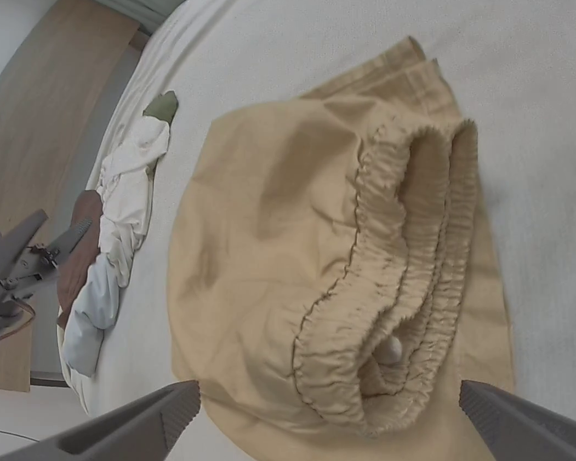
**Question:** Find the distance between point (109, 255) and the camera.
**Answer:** 16.3 inches

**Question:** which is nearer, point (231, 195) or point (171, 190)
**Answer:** point (231, 195)

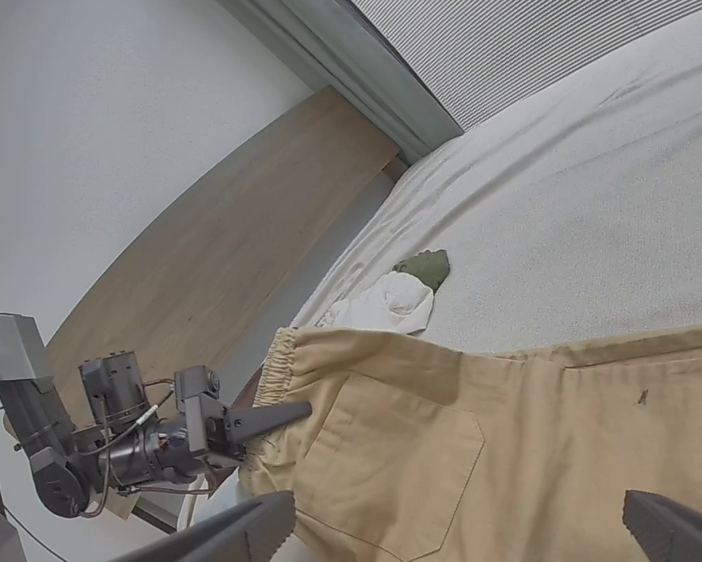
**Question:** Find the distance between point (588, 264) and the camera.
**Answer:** 10.9 inches

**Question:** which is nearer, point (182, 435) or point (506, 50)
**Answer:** point (182, 435)

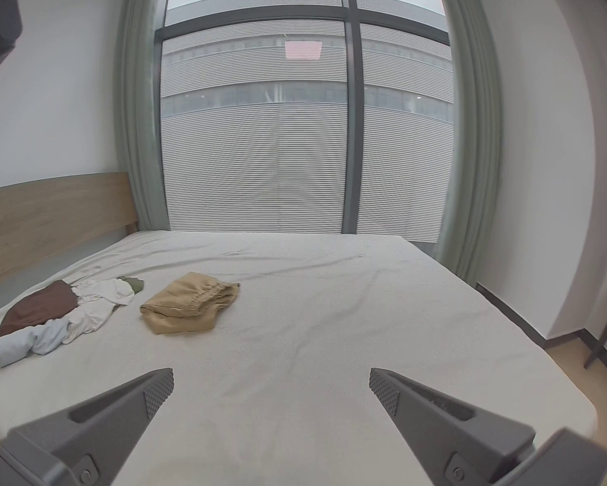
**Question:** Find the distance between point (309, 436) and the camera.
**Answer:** 9.8 inches

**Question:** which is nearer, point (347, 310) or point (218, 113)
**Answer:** point (347, 310)

